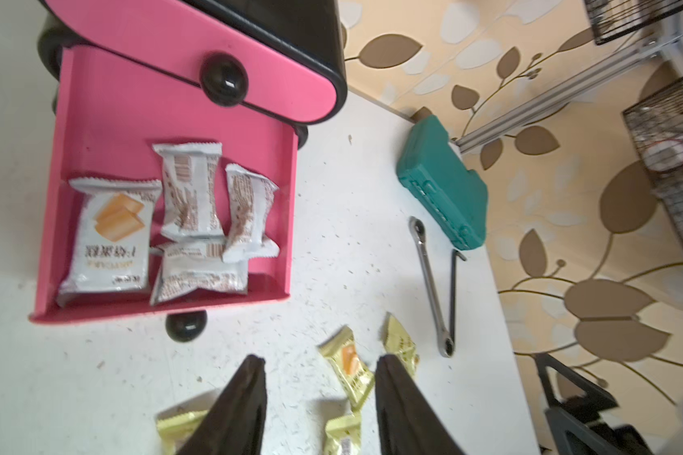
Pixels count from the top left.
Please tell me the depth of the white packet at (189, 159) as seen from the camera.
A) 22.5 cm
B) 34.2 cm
A)
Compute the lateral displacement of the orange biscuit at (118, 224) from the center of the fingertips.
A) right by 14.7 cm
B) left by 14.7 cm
B)
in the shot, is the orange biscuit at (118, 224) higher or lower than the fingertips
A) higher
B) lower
A)
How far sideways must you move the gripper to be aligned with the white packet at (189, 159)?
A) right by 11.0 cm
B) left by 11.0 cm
B)
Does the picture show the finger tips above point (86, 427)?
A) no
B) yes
B)
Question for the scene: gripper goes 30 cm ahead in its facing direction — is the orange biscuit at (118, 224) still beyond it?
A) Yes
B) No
B)
